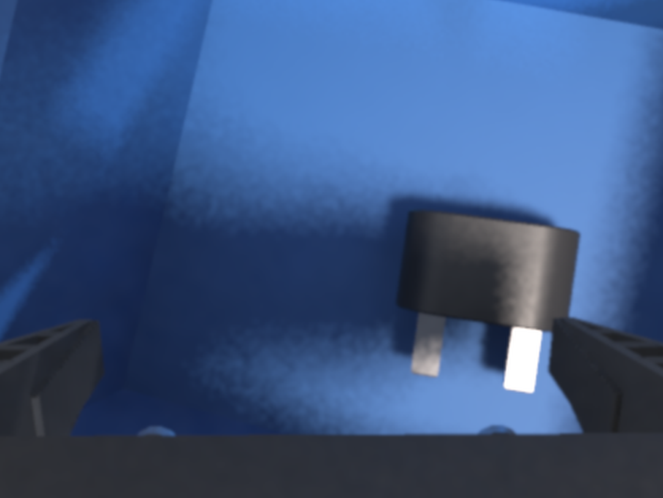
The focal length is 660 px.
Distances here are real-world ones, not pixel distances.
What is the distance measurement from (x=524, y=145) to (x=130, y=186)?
3.85 inches

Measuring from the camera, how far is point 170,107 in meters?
0.17

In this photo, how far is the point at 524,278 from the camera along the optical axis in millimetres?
147

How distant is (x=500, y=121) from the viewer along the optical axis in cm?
16.9

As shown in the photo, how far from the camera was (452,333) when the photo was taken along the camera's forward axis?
6.72 inches

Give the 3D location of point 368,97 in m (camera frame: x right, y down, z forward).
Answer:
(0.010, -0.040, 0.173)

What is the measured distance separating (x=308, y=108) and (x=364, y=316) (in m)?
0.06

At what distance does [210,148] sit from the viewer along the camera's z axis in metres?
0.18

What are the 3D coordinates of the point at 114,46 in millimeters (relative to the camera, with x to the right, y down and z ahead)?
(-44, -41, 134)

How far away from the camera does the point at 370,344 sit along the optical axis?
0.569ft

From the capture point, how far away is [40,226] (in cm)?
12.3

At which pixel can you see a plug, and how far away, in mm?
(486, 283), 148 mm

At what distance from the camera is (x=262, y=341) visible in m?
0.18

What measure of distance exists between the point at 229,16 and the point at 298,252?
0.219ft

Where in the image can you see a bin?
(300, 151)
